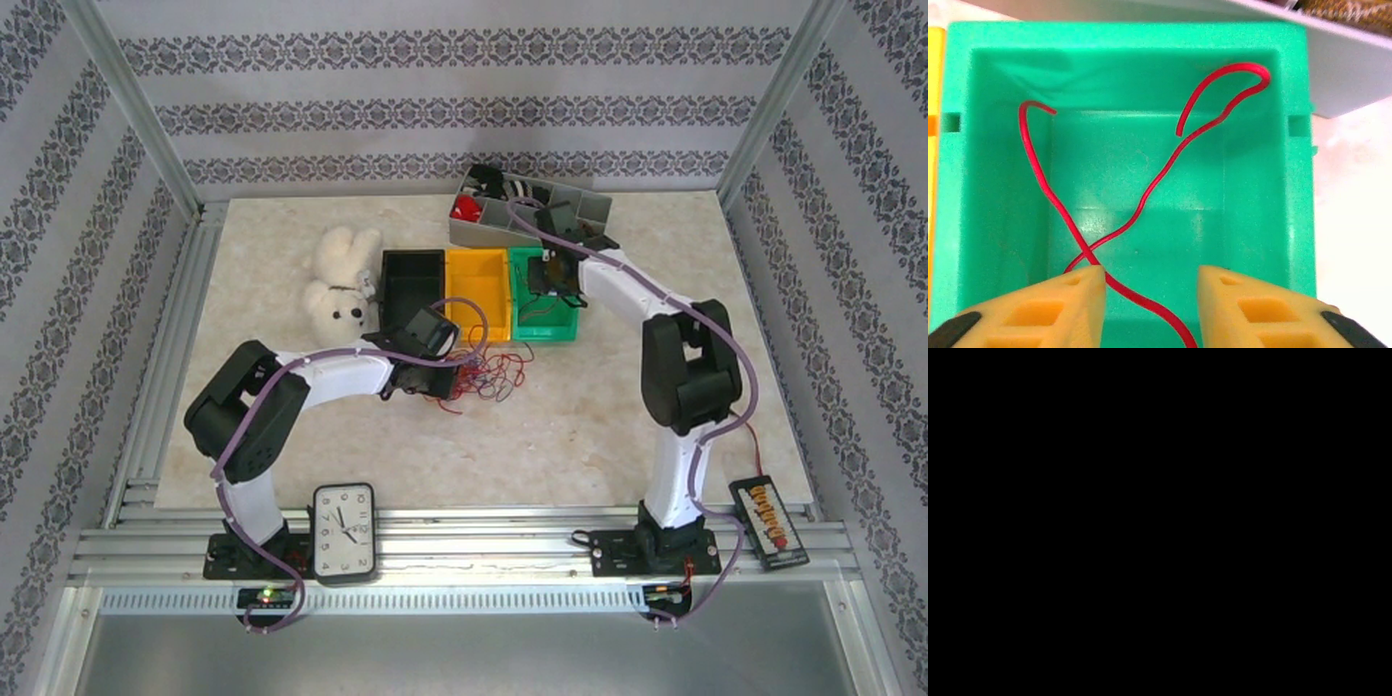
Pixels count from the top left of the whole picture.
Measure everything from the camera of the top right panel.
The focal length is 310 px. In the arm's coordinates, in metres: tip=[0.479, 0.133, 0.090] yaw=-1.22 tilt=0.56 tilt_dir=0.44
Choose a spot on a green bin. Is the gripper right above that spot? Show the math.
Green bin: pixel (995, 210)
Where the gripper would land: (1157, 244)
Error right in the picture ≈ -0.060 m
Error up in the picture ≈ 0.021 m
Picture right, in the arm's axes = (cos(yaw), sin(yaw)) = (cos(-1.22), sin(-1.22)) = (0.344, -0.939)
Picture up, in the arm's axes = (-sin(yaw), cos(yaw)) = (0.939, 0.344)
Move = error right × picture right + error up × picture up = -0.060 × (0.344, -0.939) + 0.021 × (0.939, 0.344) = (-0.001, 0.064) m
New position = tip + move = (0.479, 0.133) + (-0.001, 0.064) = (0.478, 0.197) m
Length of the move = √((-0.001)² + 0.064²) = 0.064 m
Lined up (within 0.02 m)? 0.064 ≥ 0.02, so no
